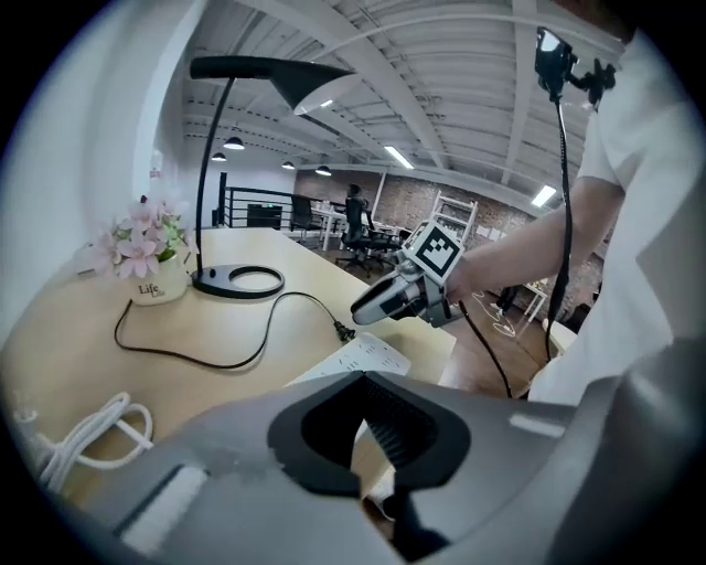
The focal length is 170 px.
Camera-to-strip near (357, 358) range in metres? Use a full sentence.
Seen from the camera, the strip near (357, 358) lies at a depth of 0.22 m.
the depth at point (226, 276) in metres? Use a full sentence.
Measured from the camera, point (226, 276) is 0.32 m away.
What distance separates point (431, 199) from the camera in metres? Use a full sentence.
Along the camera's viewing axis, point (431, 199) is 3.86 m out.
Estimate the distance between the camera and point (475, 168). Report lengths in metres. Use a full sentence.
Point (475, 168) appears at a camera distance of 2.94 m.
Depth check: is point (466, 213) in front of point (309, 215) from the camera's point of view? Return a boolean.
False
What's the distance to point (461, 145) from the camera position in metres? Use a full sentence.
The z-distance from the camera to point (461, 145) is 2.40 m.
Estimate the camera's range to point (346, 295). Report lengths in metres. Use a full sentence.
Point (346, 295) has a depth from the camera of 0.42 m.
